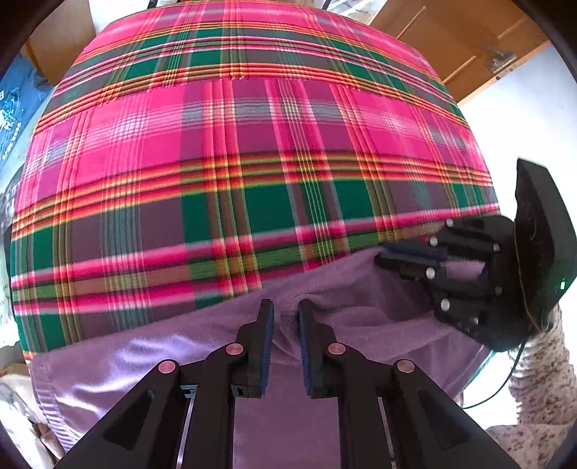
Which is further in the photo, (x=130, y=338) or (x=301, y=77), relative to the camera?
(x=301, y=77)

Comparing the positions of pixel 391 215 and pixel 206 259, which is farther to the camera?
pixel 391 215

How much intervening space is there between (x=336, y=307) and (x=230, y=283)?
0.075 m

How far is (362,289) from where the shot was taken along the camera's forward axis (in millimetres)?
161

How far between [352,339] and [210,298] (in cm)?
10.5

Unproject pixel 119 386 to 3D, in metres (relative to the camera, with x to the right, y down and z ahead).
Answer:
(-0.124, 0.102, 0.104)

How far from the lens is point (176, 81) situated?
6.04 inches

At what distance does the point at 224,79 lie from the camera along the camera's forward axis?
167 millimetres

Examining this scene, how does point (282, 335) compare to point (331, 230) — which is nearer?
point (282, 335)

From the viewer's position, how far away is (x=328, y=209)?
0.174 metres

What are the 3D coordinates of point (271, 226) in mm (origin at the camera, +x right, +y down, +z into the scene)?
(-12, -15, 159)

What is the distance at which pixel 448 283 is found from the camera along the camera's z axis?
0.127 m

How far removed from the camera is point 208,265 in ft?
0.473

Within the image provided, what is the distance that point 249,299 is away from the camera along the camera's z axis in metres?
0.137

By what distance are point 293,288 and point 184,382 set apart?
0.089 m

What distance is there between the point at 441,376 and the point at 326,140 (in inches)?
11.06

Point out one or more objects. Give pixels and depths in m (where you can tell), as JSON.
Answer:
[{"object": "floral sleeve", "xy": [541, 390]}, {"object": "purple garment", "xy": [173, 346], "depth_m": 0.119}]

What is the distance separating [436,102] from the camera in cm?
27.4
